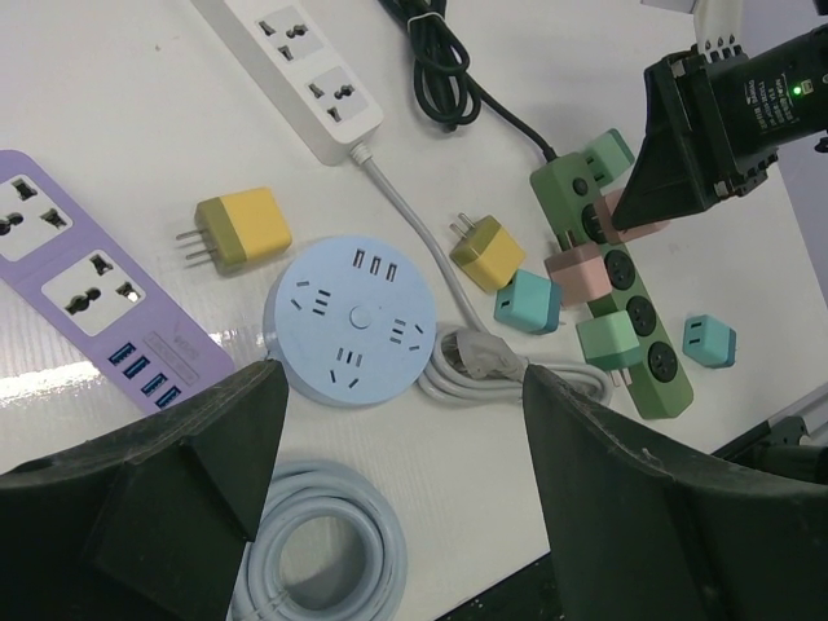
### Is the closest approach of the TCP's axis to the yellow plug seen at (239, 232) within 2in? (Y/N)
N

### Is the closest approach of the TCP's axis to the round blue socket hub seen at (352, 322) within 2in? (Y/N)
N

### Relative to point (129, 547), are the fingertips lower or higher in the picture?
higher

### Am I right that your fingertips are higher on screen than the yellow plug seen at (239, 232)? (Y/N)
N

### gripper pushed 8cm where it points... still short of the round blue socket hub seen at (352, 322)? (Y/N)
Y

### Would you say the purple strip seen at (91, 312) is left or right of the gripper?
left

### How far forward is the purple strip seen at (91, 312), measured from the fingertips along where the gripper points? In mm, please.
74mm

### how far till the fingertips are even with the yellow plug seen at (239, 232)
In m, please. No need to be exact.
0.14m

